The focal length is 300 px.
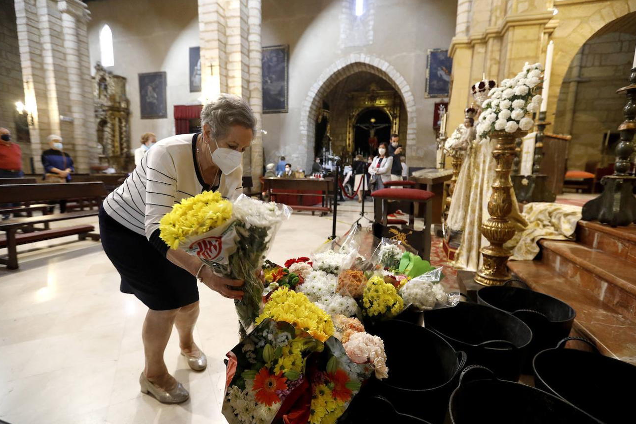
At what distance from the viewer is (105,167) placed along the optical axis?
11.2 metres

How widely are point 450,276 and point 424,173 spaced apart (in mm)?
2649

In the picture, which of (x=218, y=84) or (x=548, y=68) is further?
(x=218, y=84)

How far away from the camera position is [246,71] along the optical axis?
8478 millimetres

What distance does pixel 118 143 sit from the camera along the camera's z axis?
533 inches

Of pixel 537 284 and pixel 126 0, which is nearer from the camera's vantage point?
pixel 537 284

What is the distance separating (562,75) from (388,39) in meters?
6.70

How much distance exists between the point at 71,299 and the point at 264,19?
12619mm

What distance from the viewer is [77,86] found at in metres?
10.1

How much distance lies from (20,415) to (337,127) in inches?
591

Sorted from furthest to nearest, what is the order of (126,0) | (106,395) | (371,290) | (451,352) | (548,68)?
(126,0), (548,68), (106,395), (371,290), (451,352)

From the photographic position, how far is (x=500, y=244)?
2221 mm

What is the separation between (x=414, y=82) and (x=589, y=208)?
31.7 ft

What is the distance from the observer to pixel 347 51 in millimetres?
11404

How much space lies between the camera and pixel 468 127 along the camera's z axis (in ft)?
11.1

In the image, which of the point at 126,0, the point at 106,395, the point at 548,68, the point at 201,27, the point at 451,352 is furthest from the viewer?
the point at 126,0

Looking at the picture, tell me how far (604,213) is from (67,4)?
1383cm

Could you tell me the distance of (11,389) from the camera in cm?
160

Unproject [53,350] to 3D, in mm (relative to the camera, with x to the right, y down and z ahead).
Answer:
(-1673, 879, 1932)

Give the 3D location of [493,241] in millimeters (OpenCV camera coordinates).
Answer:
(1299, 219, 2214)

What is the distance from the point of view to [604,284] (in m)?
1.78

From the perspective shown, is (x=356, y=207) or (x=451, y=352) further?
(x=356, y=207)

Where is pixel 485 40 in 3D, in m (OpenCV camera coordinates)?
(2.97, -3.03, 5.33)
